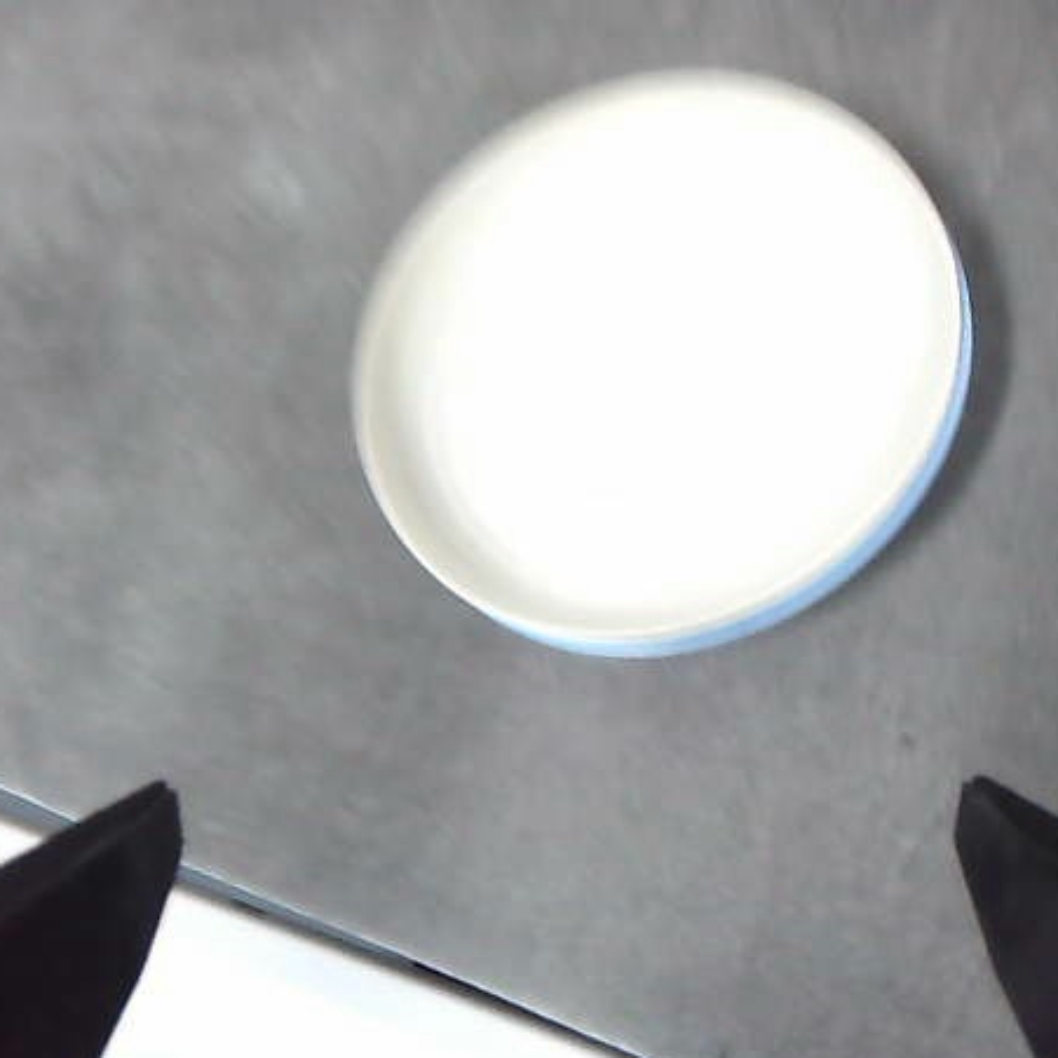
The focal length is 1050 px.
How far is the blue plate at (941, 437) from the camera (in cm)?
34.1
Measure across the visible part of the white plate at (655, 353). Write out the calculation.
Actual size ≈ 20.3 cm
Opposite edges: (401, 538), (925, 189)
Size in the image = √((925 − 401)² + (538 − 189)²) = 630 px
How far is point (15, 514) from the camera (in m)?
0.475
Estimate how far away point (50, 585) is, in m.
0.454
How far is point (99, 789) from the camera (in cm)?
41.1
